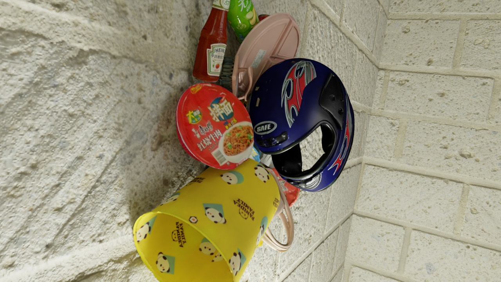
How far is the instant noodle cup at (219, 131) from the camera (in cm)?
76.6
